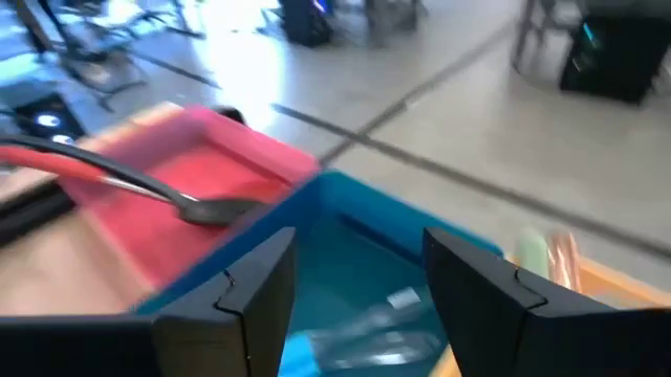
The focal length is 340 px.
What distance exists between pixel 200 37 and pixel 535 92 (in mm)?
3560

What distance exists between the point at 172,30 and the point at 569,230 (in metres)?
4.59

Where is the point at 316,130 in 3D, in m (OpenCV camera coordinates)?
(-0.115, -0.357, 2.190)

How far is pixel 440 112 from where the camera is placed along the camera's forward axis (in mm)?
2218

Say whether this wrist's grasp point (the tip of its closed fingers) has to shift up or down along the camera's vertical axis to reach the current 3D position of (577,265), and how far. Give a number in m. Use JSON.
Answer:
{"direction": "down", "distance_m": 0.031}

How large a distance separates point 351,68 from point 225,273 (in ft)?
9.78

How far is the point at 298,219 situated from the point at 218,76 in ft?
10.09

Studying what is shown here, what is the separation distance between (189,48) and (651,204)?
408.8 centimetres

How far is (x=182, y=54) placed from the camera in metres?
3.59

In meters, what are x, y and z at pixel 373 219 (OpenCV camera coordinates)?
(0.038, 0.032, 0.327)

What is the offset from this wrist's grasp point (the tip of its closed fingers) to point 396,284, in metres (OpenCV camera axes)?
(0.045, 0.068, 0.191)

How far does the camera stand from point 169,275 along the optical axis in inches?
13.15

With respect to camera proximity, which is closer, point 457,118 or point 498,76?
point 457,118

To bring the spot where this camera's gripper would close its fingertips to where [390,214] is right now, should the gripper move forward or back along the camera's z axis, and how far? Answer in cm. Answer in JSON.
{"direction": "forward", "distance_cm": 19.7}

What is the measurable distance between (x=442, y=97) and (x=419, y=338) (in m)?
2.33

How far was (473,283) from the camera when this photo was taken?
77 millimetres

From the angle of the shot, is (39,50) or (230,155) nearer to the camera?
(230,155)

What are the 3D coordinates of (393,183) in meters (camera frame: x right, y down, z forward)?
(0.302, -0.012, 1.731)

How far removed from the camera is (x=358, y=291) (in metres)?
0.30

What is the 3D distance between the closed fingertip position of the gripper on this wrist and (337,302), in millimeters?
203

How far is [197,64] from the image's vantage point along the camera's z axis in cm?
333.2

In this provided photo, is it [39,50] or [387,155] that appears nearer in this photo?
[387,155]

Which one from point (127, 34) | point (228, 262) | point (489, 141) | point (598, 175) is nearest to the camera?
point (228, 262)

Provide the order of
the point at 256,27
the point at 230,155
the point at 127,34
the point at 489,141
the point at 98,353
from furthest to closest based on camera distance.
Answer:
the point at 256,27, the point at 127,34, the point at 489,141, the point at 230,155, the point at 98,353

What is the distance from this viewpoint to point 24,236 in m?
0.40

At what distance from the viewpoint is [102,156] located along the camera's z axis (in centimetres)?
38.6

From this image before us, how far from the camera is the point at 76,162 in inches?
14.84
